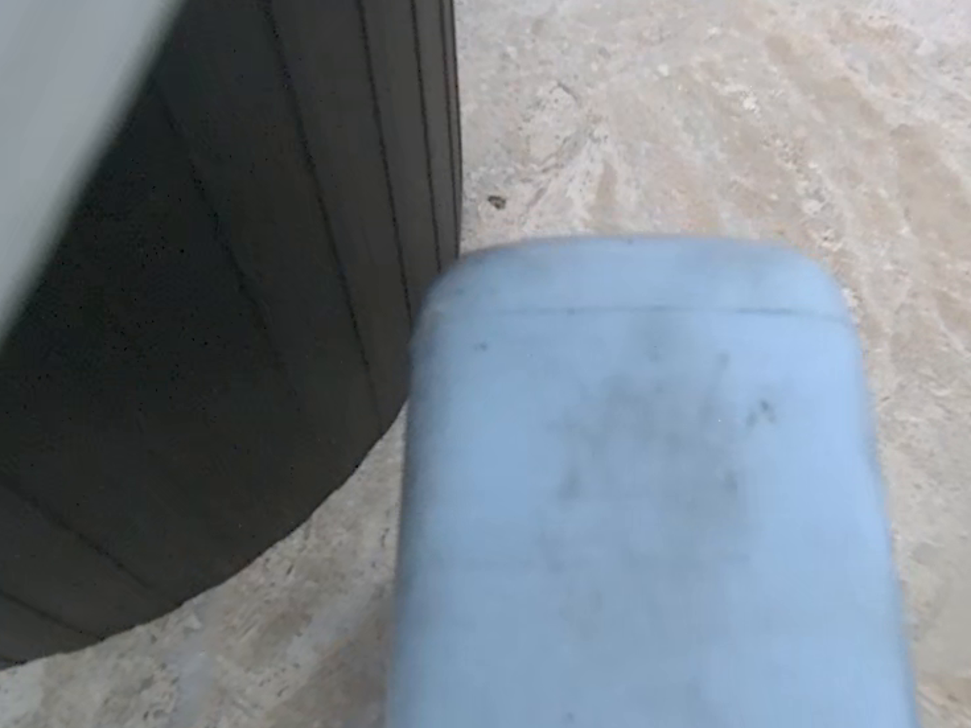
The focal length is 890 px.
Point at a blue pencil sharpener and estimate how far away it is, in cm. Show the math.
Pixel: (645, 550)
Endpoints: (388, 679), (917, 715)
Span in the image = sqrt((917 - 388)**2 + (715 - 679)**2) = 530 px
Actual span ~ 5.1 cm
Distance from the camera = focal length * actual span / span in the image = 890 * 5.1 / 530 = 8.6 cm
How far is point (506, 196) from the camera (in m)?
0.213
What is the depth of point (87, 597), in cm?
14.4
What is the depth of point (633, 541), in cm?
8.8
